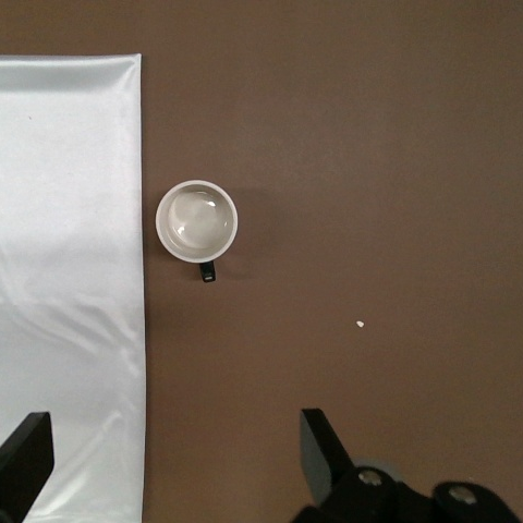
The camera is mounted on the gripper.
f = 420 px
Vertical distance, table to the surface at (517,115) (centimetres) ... 0.0
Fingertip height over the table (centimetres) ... 42.2
